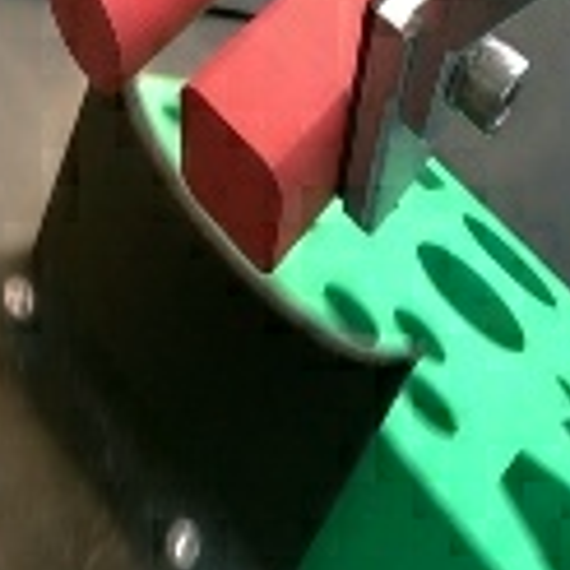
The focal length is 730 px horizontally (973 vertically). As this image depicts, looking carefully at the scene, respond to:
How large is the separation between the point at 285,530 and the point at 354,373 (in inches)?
1.65

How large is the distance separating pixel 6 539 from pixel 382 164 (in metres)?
0.11

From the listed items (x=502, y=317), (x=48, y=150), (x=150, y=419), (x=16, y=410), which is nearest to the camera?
(x=16, y=410)

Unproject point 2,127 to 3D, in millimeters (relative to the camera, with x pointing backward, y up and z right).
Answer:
(-293, 50, -119)

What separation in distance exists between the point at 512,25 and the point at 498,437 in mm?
401

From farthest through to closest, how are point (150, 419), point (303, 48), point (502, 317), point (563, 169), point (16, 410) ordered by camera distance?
point (563, 169) > point (502, 317) > point (150, 419) > point (16, 410) > point (303, 48)

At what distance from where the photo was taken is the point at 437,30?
10.8 centimetres

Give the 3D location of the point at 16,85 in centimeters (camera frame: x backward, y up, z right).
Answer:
(-32.2, 6.9, -12.5)

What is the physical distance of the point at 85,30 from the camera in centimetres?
13.5

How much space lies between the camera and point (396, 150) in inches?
4.90

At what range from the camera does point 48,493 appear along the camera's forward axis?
0.19m

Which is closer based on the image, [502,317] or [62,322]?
[62,322]

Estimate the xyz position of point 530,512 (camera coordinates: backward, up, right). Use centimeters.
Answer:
(-25.6, -5.6, 8.1)

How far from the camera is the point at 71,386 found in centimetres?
21.4

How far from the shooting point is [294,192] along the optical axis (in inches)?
4.72

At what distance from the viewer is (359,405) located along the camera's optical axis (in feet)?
0.63

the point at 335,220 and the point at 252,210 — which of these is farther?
the point at 335,220

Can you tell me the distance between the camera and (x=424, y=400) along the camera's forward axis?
24.3cm

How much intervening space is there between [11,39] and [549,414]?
0.28 m

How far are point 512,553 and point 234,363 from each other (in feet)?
0.27

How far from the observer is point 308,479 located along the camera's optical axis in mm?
201

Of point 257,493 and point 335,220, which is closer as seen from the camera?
point 257,493

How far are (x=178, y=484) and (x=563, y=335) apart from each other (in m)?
0.21
